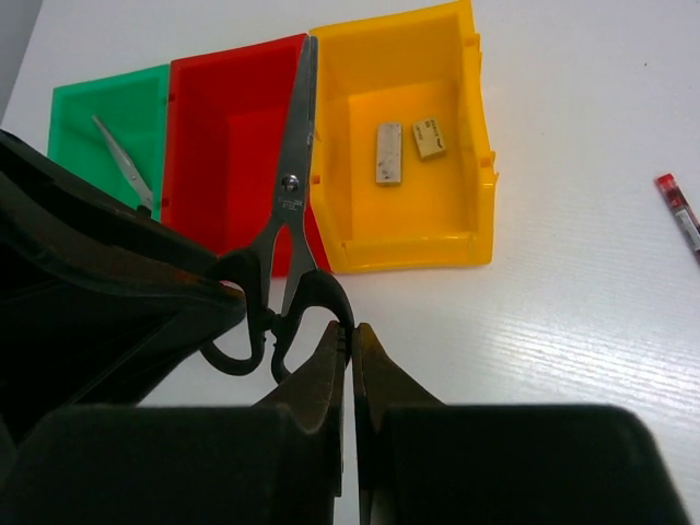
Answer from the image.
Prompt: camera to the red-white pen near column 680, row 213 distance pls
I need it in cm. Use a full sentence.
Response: The red-white pen near column 680, row 213 is at a depth of 29.8 cm.

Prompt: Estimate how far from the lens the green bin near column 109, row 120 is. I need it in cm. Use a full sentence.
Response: The z-distance from the camera to the green bin near column 109, row 120 is 39.3 cm.

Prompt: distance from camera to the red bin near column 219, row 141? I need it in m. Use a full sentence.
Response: The estimated depth of the red bin near column 219, row 141 from the camera is 0.389 m.

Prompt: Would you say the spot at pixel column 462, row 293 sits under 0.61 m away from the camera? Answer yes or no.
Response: Yes

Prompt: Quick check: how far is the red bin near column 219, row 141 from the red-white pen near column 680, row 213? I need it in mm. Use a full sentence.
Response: The vector from the red bin near column 219, row 141 to the red-white pen near column 680, row 213 has a length of 371 mm.

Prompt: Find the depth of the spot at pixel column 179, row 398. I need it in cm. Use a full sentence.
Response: The camera sees the spot at pixel column 179, row 398 at a depth of 37.2 cm.

